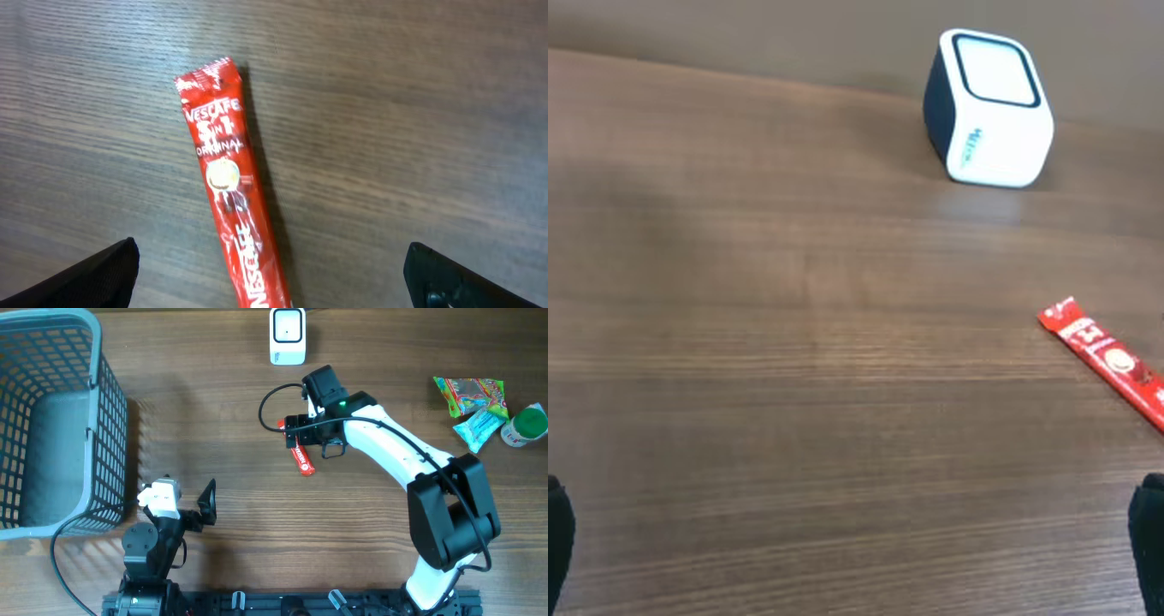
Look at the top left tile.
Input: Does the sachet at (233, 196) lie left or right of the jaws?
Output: left
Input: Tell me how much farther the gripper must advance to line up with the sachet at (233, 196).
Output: 1.7 inches
